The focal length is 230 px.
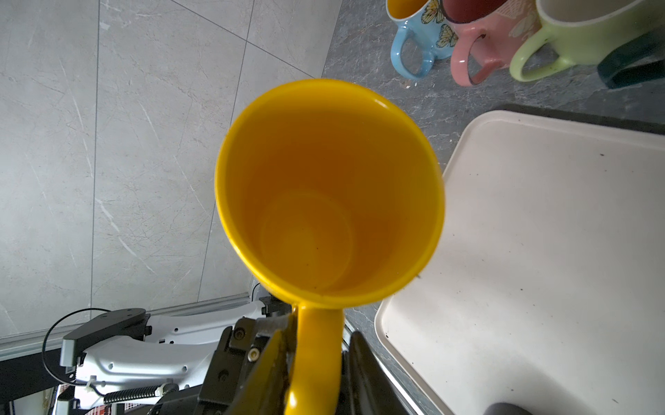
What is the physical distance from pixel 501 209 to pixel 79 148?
28.72 inches

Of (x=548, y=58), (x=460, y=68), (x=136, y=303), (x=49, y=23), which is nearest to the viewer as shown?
(x=460, y=68)

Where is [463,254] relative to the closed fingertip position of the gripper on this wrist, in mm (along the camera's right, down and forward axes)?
(209, 13, 237)

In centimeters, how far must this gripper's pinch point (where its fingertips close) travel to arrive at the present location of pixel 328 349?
2.2

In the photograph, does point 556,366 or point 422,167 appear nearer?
point 422,167

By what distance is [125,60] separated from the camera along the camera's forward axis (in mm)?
447

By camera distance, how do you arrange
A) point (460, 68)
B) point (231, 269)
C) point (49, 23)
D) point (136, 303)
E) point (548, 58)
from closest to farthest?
point (460, 68)
point (548, 58)
point (49, 23)
point (136, 303)
point (231, 269)

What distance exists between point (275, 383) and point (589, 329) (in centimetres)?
34.7

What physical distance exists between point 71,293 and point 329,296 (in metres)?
0.767

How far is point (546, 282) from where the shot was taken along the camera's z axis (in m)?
0.266

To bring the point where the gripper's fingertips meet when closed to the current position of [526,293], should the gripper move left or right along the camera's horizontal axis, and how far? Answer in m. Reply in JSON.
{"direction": "right", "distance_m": 0.252}

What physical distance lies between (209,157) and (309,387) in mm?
623

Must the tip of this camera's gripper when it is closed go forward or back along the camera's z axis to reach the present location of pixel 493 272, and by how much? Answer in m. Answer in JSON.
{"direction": "forward", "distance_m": 0.210}

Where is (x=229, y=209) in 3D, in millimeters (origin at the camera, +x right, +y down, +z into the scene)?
(-28, 1, 73)

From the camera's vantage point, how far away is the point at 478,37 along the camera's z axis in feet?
0.786

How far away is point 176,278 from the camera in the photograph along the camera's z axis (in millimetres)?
681

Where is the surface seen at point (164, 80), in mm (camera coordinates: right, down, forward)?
(-321, -250, 491)

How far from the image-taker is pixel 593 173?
243mm

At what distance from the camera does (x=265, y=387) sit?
62mm

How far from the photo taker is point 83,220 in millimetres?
505

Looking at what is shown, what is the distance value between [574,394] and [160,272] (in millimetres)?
811

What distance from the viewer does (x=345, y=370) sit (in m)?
0.081

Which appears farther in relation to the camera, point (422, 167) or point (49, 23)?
point (49, 23)

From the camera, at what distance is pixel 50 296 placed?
20.58 inches

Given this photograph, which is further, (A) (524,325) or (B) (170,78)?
(B) (170,78)

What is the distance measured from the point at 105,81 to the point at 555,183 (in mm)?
723

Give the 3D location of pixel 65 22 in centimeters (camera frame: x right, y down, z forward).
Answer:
(-42.0, -29.1, 39.0)
